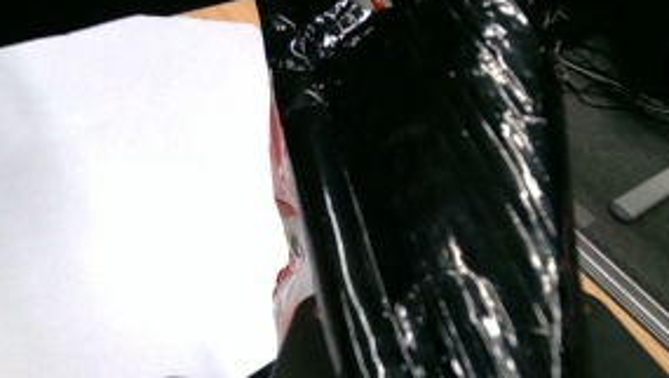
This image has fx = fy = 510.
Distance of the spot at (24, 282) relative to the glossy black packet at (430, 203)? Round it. Close to 38 centimetres.
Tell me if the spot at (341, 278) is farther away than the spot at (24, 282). no
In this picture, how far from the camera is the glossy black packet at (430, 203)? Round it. About 6 centimetres from the camera.
